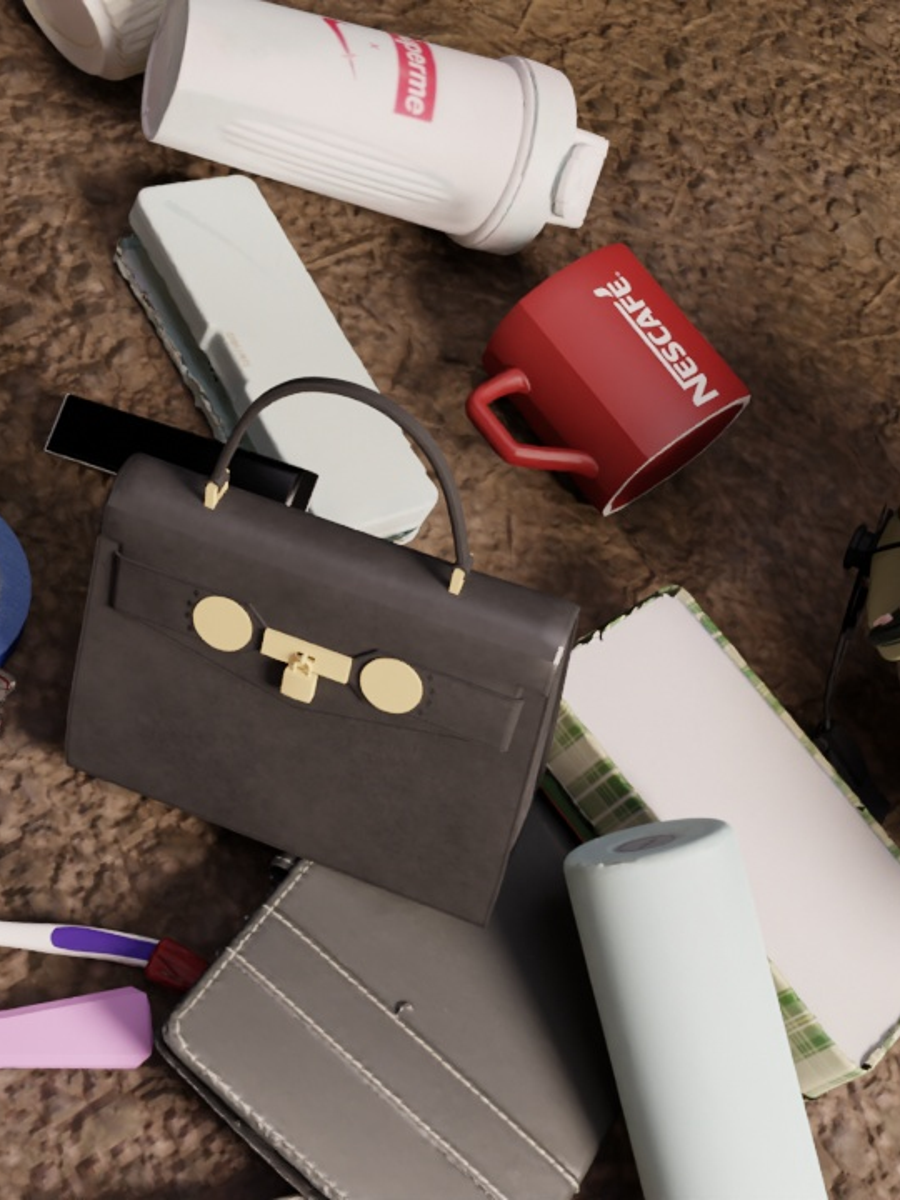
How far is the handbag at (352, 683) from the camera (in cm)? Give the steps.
Edge pixels: (98, 534), (558, 708)
True size across the view ≈ 17.4 cm
Size in the image = √((558 − 98)² + (708 − 534)²) = 492 px
Focal length ≈ 1530 px
Distance = focal length × true size ÷ size in the image = 1530 × 17.4 ÷ 492 = 54.1 cm
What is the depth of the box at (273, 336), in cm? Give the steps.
Edge pixels: (183, 181), (402, 544)
True size across the view ≈ 19.6 cm
Size in the image = √((402 − 183)² + (544 − 181)²) = 424 px
Distance = focal length × true size ÷ size in the image = 1530 × 19.6 ÷ 424 = 70.7 cm
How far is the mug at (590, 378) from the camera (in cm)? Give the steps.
Edge pixels: (518, 300), (670, 477)
True size across the view ≈ 11.1 cm
Size in the image = √((670 − 518)² + (477 − 300)²) = 233 px
Distance = focal length × true size ÷ size in the image = 1530 × 11.1 ÷ 233 = 72.9 cm
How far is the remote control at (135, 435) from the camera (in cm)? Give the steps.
Edge pixels: (53, 422), (309, 504)
True size across the view ≈ 11.6 cm
Size in the image = √((309 − 53)² + (504 − 422)²) = 269 px
Distance = focal length × true size ÷ size in the image = 1530 × 11.6 ÷ 269 = 66.0 cm
